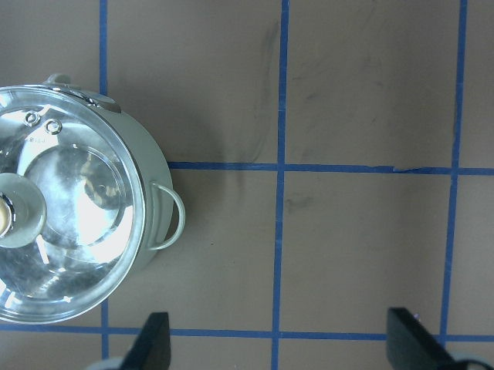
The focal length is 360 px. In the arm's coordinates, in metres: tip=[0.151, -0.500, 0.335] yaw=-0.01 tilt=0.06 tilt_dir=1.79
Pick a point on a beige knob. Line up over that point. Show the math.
Beige knob: at (5, 213)
Going straight down, the gripper lands at: (262, 219)
Error right in the image ≈ -0.220 m
Error up in the image ≈ 0.035 m
Image right, in the arm's axes = (cos(yaw), sin(yaw)) = (cos(-0.01), sin(-0.01)) = (1.000, -0.010)
Image up, in the arm's axes = (-sin(yaw), cos(yaw)) = (0.010, 1.000)
Move = error right * image right + error up * image up = -0.220 * (1.000, -0.010) + 0.035 * (0.010, 1.000) = (-0.220, 0.037) m
New position = tip + move = (0.151, -0.500) + (-0.220, 0.037) = (-0.069, -0.463) m
Distance to move = sqrt((-0.220)^2 + 0.037^2) = 0.223 m
Already lined up (within 0.02 m)? 0.223 >= 0.02, so no
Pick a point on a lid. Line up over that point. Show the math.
Lid: at (72, 198)
Going straight down, the gripper lands at: (262, 219)
Error right in the image ≈ -0.218 m
Error up in the image ≈ 0.040 m
Image right, in the arm's axes = (cos(yaw), sin(yaw)) = (cos(-0.01), sin(-0.01)) = (1.000, -0.010)
Image up, in the arm's axes = (-sin(yaw), cos(yaw)) = (0.010, 1.000)
Move = error right * image right + error up * image up = -0.218 * (1.000, -0.010) + 0.040 * (0.010, 1.000) = (-0.218, 0.042) m
New position = tip + move = (0.151, -0.500) + (-0.218, 0.042) = (-0.067, -0.458) m
Distance to move = sqrt((-0.218)^2 + 0.042^2) = 0.222 m
Already lined up (within 0.02 m)? 0.222 >= 0.02, so no
